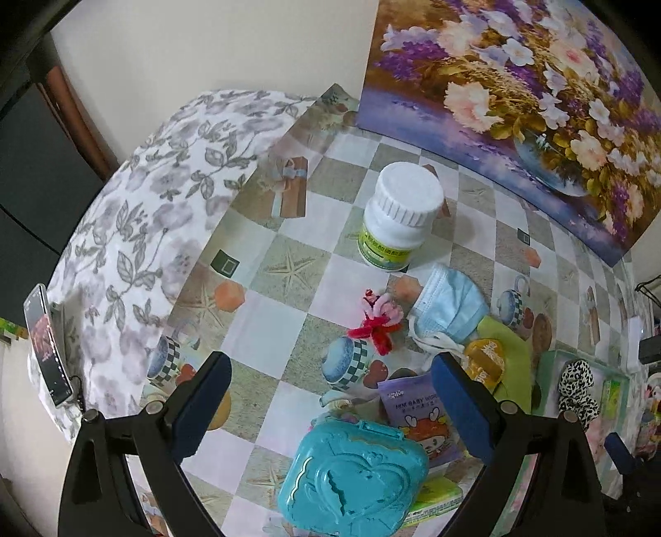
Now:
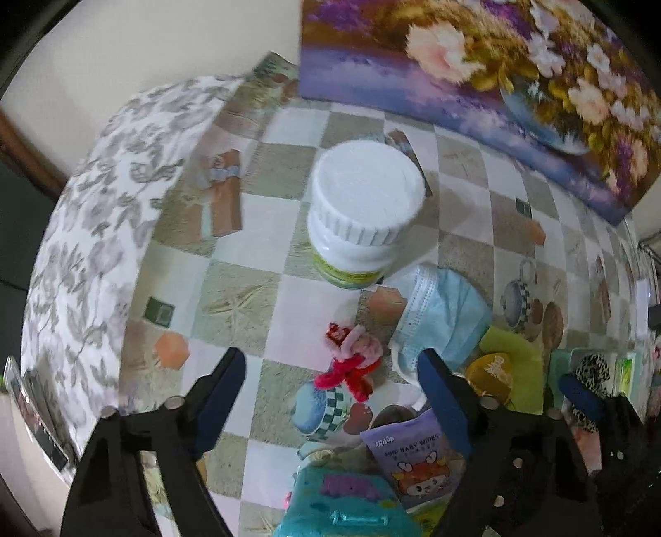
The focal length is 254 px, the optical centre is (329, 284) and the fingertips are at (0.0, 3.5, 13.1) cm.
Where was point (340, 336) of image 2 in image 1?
[373, 299]
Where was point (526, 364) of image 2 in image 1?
[517, 355]
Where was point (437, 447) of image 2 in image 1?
[439, 405]
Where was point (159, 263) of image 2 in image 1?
[233, 227]
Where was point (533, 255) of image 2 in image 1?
[527, 273]
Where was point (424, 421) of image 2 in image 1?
[429, 380]
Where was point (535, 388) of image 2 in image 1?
[524, 378]
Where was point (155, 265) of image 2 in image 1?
[229, 228]
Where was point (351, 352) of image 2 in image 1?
[380, 311]
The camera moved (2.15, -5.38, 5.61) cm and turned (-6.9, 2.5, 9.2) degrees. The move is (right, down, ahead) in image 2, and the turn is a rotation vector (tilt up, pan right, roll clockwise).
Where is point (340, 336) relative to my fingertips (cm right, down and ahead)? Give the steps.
Match in image 1: (373, 299)
Lens distortion: small
Corrected for the turn = (373, 299) rotated by (6.9, -2.5, -9.2) degrees = (361, 262)
Shift in y = 262 - 336 = -74 px
Pixels from centre = 262 - 284 = -22 px
Depth = (focal length × move down - pixels from centre × move ahead) / shift = (254 × (-5.38) - (-22) × 5.61) / (-74) = (-1366.52 - (-123.42)) / (-74) = -1243.1 / (-74) = 16.8 cm
Right of the camera = (x - centre x) × depth / focal length = (340 - 329) × 16.8 / 254 = 0.7 cm
Down from the camera = (y - centre y) × depth / focal length = (336 - 284) × 16.8 / 254 = 3.4 cm
From the fingertips = (right, down, depth) - fingertips = (0.7, 3.4, 16.8) - (0.0, 3.5, 13.1) = (0.7, -0.1, 3.7) cm
Is that point where the fingertips would close? no
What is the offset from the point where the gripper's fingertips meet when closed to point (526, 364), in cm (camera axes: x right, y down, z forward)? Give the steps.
Match in image 1: (517, 355)
Lens distortion: too large to triangulate
Estimated depth ≈ 16.6 cm
Right of the camera ≈ 17.4 cm
Down from the camera ≈ 7.1 cm
From the fingertips = (right, down, depth) - fingertips = (17.4, 7.1, 16.6) - (0.0, 3.5, 13.1) = (17.4, 3.6, 3.5) cm
Is that point where the fingertips would close? no
